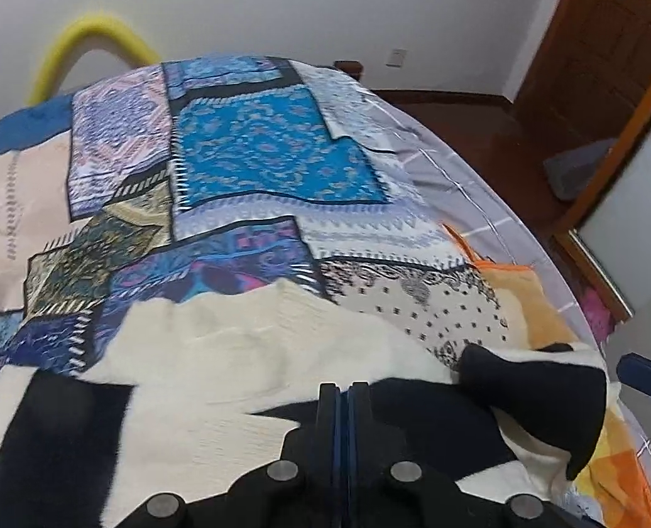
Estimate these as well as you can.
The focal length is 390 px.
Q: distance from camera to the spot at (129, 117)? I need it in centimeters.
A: about 50.8 cm
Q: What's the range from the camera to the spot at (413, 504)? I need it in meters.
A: about 0.066 m
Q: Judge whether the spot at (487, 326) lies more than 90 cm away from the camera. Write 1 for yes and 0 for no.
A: 0
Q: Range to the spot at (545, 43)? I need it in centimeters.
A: about 163.0 cm
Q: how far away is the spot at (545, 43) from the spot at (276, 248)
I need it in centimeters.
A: about 216.2 cm
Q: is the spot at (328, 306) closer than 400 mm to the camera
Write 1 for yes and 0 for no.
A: 1
